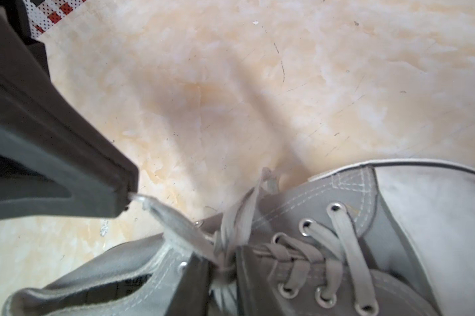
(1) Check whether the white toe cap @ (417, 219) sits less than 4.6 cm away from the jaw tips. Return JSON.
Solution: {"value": false}
